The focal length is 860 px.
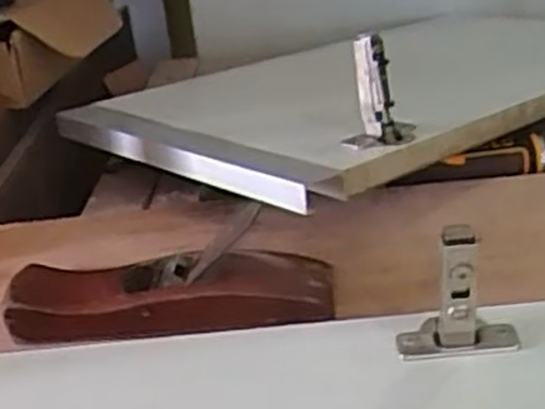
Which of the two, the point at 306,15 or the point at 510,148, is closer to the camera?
the point at 510,148

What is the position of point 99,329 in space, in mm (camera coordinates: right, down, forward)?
(-101, 73, 510)

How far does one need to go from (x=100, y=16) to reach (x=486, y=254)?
520 mm

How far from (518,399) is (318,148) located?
9.70 inches

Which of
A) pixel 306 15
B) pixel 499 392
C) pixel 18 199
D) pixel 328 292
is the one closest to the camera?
pixel 499 392

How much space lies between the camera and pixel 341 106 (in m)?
0.687

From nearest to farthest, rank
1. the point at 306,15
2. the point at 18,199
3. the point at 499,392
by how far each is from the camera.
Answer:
1. the point at 499,392
2. the point at 18,199
3. the point at 306,15

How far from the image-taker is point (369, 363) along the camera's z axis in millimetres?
432

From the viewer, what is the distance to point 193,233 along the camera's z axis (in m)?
0.615

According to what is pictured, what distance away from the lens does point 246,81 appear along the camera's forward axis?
2.672 feet

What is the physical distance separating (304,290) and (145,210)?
205 millimetres

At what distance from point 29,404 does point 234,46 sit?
0.831 meters

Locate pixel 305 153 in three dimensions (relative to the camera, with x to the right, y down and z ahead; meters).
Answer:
(0.023, -0.035, 0.585)

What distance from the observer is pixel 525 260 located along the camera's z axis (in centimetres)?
55.0

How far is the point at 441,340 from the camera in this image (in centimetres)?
43.9

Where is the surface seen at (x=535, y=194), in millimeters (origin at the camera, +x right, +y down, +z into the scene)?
(193, -7, 625)

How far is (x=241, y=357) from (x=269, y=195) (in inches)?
5.07

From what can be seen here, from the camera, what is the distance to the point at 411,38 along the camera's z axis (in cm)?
99.6

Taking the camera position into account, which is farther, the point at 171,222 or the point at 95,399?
the point at 171,222

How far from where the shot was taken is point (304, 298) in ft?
1.640

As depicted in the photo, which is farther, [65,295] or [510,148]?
[510,148]

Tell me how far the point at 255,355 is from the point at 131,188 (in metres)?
0.320

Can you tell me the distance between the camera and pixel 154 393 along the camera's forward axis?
1.411ft
